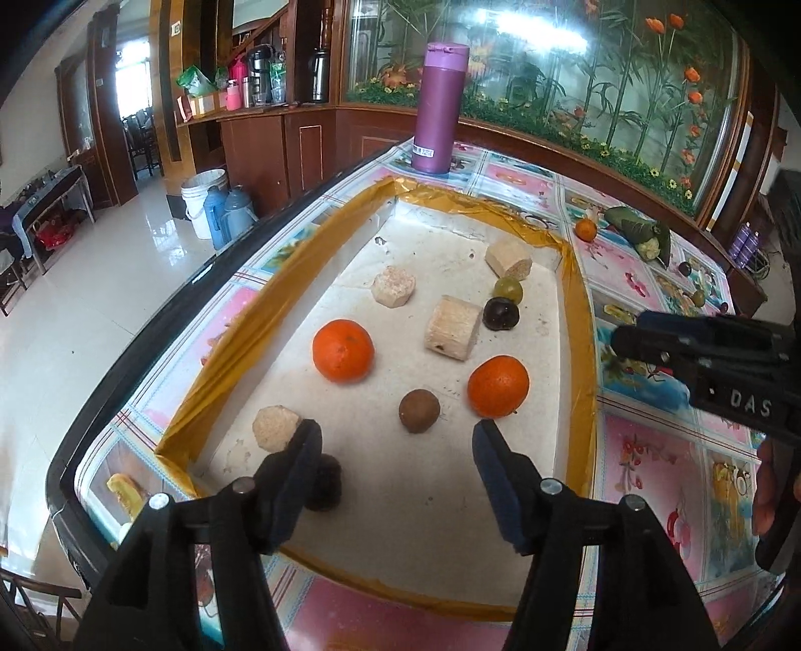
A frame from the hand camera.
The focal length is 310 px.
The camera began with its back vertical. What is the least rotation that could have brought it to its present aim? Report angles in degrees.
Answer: 47
